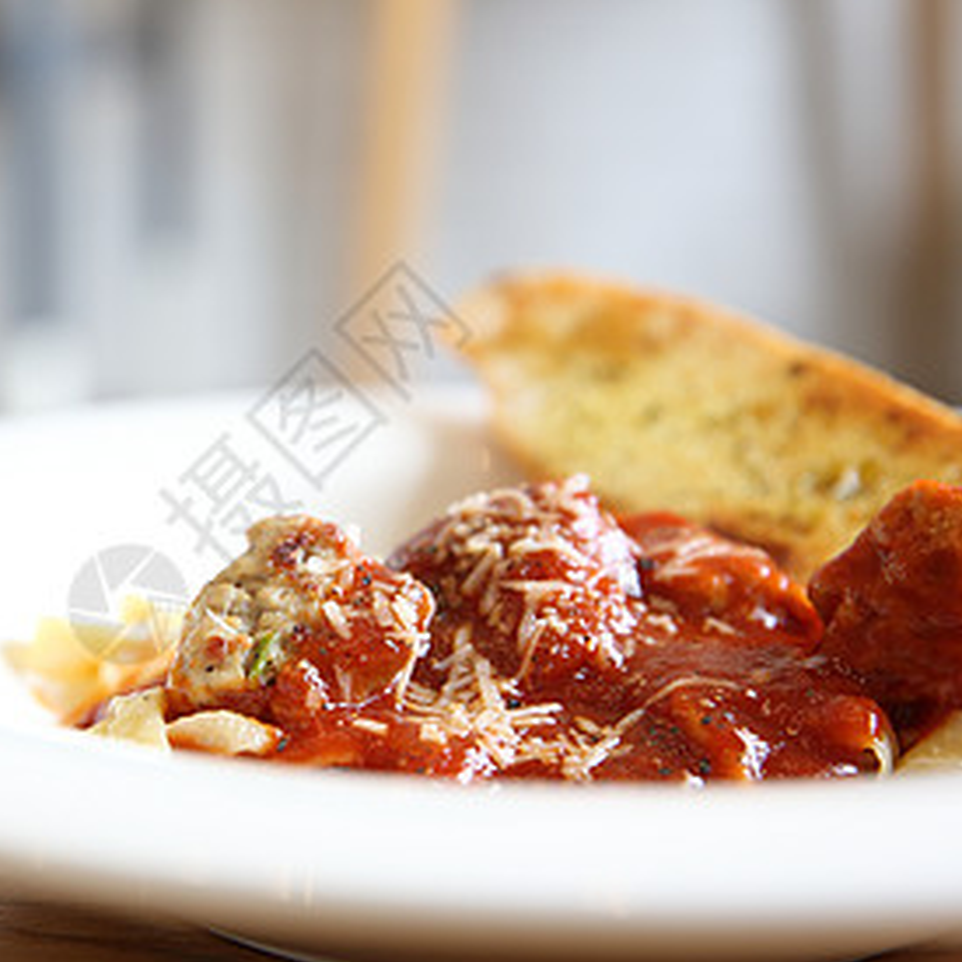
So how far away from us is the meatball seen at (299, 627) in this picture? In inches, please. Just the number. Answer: 15.1
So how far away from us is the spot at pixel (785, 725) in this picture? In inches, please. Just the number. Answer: 14.9
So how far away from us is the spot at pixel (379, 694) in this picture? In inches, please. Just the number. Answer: 15.1
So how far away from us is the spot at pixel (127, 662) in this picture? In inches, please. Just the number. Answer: 17.5
